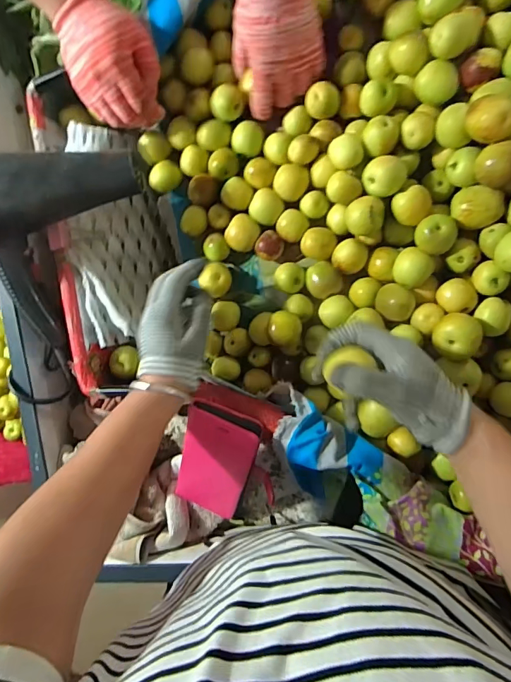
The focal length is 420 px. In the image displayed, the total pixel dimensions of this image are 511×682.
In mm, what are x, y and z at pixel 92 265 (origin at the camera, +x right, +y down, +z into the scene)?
(-201, -93, 514)

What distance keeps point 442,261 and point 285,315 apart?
0.168m

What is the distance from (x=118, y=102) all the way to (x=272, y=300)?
0.273 meters

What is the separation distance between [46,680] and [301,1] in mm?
567

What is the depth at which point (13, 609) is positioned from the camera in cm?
27.0

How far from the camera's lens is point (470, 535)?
1.324ft

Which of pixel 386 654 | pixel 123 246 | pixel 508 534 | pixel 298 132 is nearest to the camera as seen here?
pixel 386 654

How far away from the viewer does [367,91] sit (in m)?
0.421

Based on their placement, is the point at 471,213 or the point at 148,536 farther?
the point at 148,536

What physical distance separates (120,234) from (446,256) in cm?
40.3

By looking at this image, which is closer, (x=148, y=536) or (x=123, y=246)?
(x=148, y=536)

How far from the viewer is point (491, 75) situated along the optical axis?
0.379m

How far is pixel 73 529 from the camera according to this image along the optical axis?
1.025 ft

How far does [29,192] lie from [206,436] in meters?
0.306

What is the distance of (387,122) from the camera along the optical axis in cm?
41.0

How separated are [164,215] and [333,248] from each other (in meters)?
0.232

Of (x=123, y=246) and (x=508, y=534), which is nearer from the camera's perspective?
(x=508, y=534)

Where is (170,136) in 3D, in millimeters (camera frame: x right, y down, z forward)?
(-101, -242, 493)

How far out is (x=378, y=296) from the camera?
0.444 m

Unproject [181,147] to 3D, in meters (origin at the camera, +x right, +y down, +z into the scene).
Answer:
(-0.088, -0.230, 0.496)

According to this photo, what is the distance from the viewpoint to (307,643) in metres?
0.224

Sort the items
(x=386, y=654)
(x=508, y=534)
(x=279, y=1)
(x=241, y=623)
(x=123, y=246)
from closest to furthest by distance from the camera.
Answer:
(x=386, y=654)
(x=241, y=623)
(x=508, y=534)
(x=279, y=1)
(x=123, y=246)

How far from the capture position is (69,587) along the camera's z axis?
30.0cm
